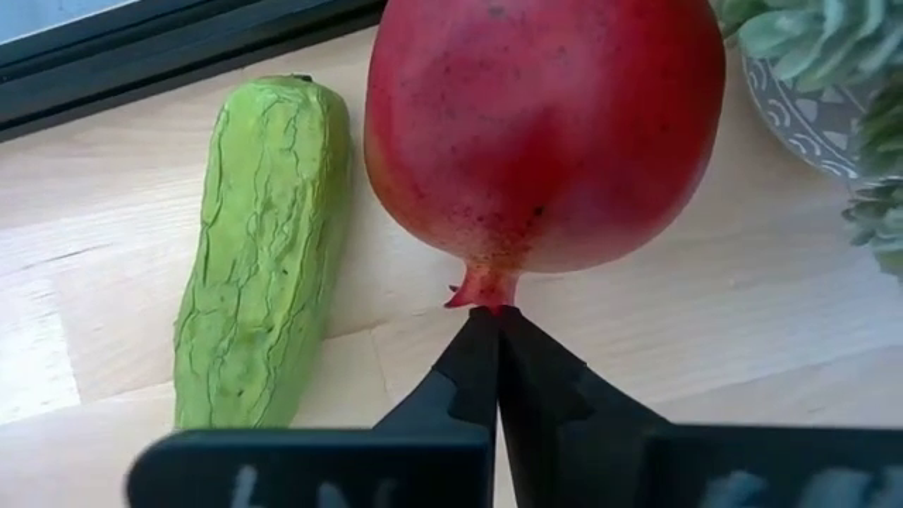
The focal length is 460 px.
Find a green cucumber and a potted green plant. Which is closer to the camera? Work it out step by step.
Green cucumber: at (261, 254), depth ≈ 12.5 cm
Potted green plant: at (847, 115), depth ≈ 10.5 cm
Comparison: 10.5 < 12.5
Closer to the camera: potted green plant
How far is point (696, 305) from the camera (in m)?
0.145
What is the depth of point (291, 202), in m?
0.126
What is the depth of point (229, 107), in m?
0.128
